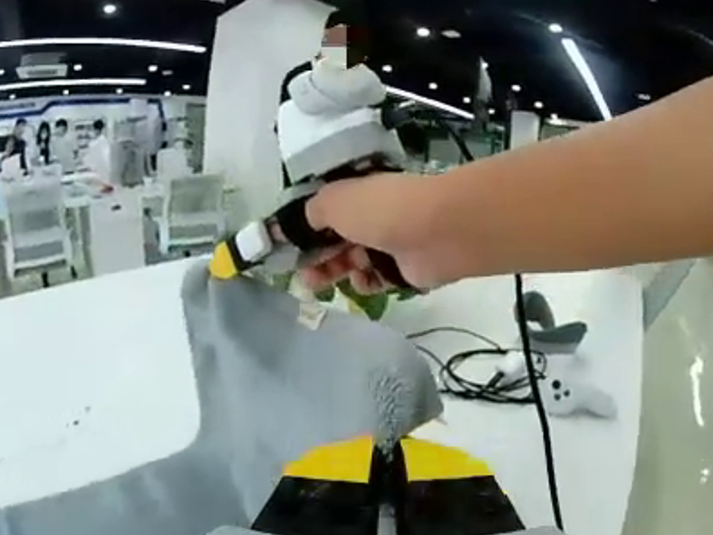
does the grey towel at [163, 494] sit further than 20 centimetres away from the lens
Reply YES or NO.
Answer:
YES
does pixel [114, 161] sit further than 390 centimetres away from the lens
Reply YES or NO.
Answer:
NO
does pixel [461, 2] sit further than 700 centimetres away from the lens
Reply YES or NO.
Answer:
NO
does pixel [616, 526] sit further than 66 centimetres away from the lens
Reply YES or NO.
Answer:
NO
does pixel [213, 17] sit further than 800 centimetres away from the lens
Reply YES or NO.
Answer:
NO
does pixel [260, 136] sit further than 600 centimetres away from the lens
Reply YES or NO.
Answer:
NO
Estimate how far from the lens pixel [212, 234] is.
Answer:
Around 265 centimetres
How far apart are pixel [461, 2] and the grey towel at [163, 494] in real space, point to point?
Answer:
Around 422 centimetres
